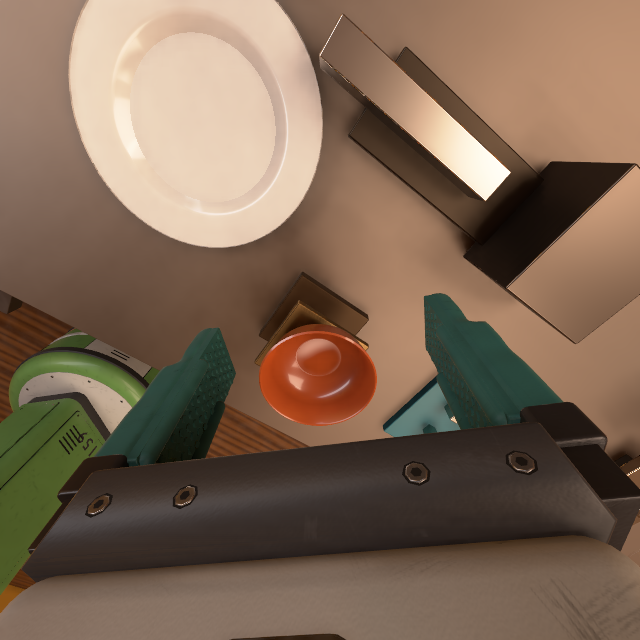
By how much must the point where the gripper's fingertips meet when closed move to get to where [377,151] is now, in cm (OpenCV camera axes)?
(5.3, -16.8, 15.0)

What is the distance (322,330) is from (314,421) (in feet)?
0.35

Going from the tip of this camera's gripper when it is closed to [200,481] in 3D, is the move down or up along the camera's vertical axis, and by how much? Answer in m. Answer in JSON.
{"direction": "down", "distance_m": 0.024}

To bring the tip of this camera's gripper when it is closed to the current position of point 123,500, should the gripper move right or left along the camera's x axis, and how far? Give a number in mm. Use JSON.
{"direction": "left", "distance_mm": 40}

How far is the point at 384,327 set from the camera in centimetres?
41.0

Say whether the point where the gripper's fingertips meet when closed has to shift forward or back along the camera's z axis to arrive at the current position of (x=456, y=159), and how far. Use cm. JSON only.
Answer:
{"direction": "forward", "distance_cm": 11.3}

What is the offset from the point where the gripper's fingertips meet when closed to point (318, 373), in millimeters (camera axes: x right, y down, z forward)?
(-3, 49, 190)

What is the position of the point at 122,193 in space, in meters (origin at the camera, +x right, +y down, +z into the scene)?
(-0.201, -0.129, 0.326)

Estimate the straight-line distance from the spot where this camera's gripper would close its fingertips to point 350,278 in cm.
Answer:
23.7

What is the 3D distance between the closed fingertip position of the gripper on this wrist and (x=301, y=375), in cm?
19.7

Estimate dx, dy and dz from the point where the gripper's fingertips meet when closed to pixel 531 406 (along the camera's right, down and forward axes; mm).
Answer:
(48, 12, -78)

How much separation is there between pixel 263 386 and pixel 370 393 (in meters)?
0.10

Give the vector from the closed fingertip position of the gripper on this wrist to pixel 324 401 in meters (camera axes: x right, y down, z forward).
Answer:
(0.003, 0.079, 0.187)

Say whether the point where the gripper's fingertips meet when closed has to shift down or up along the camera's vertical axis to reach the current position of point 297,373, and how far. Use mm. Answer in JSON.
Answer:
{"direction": "down", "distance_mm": 49}

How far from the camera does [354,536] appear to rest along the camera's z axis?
0.161 ft

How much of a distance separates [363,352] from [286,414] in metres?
0.10

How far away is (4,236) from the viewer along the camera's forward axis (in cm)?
36.6

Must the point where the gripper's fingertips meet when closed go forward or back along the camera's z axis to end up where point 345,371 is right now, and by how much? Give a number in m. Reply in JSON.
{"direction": "forward", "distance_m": 0.183}

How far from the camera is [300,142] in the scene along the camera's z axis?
30.3 cm

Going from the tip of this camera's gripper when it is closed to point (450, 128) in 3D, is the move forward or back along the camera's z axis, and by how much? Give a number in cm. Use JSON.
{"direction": "forward", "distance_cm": 10.3}
